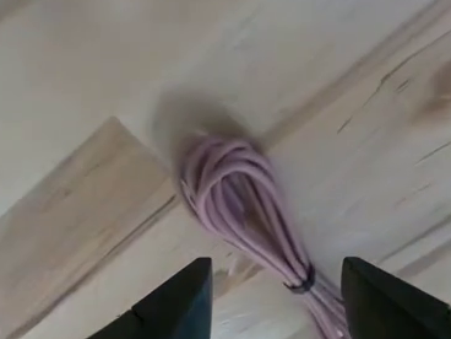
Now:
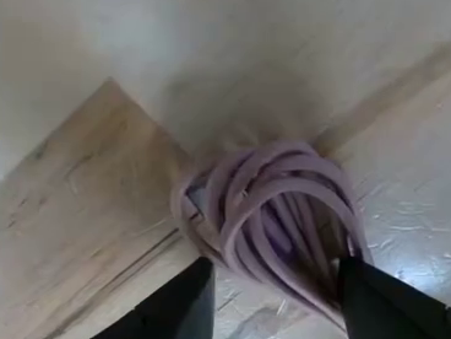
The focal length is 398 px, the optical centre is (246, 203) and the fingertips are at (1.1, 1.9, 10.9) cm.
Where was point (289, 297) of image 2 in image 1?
[246, 251]
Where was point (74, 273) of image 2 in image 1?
[84, 244]
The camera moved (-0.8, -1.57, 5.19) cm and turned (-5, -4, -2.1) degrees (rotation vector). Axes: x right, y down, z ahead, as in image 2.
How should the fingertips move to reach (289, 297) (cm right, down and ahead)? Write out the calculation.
Same point in image 1: (246, 251)
Lens distortion: small
With the camera's turn undone = (246, 251) rotated by (5, 4, 2.1) degrees = (273, 217)
Parallax in y = 217 - 297 = -80 px
Pixels from centre = 217 - 203 = 14 px
Depth = (focal length * move down - pixels from centre * move ahead) / parallax = (398 * (-1.57) - 14 * 5.19) / (-80) = (-624.86 - 72.66) / (-80) = -697.52 / (-80) = 8.7 cm
Right of the camera = (x - centre x) * depth / focal length = (289 - 246) * 8.7 / 398 = 0.9 cm
Down from the camera = (y - centre y) * depth / focal length = (297 - 203) * 8.7 / 398 = 2.1 cm
Offset = (right, down, depth) - fingertips = (0.9, 2.1, 8.7) - (1.1, 1.9, 10.9) = (-0.2, 0.2, -2.2) cm
Between the fingers? yes
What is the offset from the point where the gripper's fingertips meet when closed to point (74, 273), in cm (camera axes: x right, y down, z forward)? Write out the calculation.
Same point in image 1: (84, 244)
Lens distortion: small
With the camera's turn undone = (84, 244) rotated by (5, 4, 2.1) degrees = (115, 203)
Parallax in y = 203 - 273 = -70 px
Pixels from centre = 203 - 203 = 0 px
Depth = (focal length * move down - pixels from centre * move ahead) / parallax = (398 * (-1.57) - 0 * 5.19) / (-70) = (-624.86 - 0) / (-70) = -624.86 / (-70) = 8.9 cm
Right of the camera = (x - centre x) * depth / focal length = (74 - 246) * 8.9 / 398 = -3.8 cm
Down from the camera = (y - centre y) * depth / focal length = (273 - 203) * 8.9 / 398 = 1.6 cm
Offset = (right, down, depth) - fingertips = (-3.8, 1.6, 8.9) - (1.1, 1.9, 10.9) = (-4.9, -0.3, -2.0) cm
Between the fingers? maybe
